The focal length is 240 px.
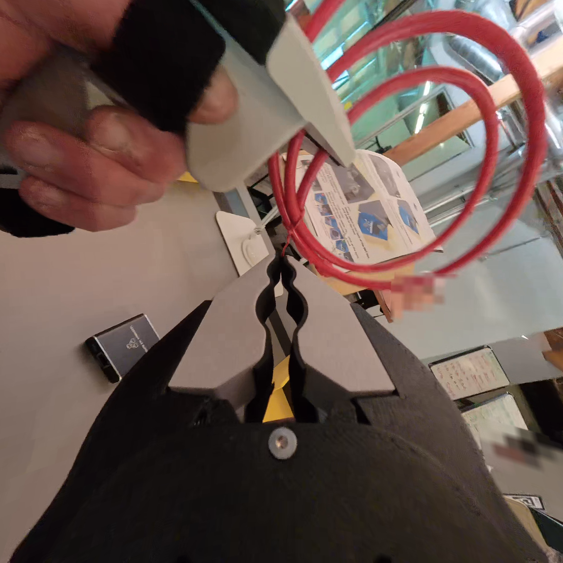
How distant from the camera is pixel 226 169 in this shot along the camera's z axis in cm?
9.4

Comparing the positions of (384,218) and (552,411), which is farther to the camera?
(552,411)

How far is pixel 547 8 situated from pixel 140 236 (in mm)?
3595

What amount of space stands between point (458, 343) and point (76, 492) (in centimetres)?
512.6

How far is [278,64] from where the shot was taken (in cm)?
7.5

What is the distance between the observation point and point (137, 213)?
357 mm

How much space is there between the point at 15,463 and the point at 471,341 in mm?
5147

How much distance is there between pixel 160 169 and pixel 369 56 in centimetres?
603.0

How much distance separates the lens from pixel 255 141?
0.091 metres

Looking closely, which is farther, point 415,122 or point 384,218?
point 415,122

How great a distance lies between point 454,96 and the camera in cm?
311.2

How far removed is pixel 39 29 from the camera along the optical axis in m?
0.067

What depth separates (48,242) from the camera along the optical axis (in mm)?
248

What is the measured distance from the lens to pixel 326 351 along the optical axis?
7.5 centimetres

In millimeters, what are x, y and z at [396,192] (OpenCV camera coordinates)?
(282, -219, 579)

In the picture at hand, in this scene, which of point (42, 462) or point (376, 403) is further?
point (42, 462)

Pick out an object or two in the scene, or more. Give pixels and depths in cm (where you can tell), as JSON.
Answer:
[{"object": "switch", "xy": [122, 347], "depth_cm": 25.0}, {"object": "thin red twist tie", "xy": [288, 239]}, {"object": "grey table", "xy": [91, 289], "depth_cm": 26.5}]

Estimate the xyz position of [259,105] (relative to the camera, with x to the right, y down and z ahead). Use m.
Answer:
(-0.008, -0.064, 0.085)
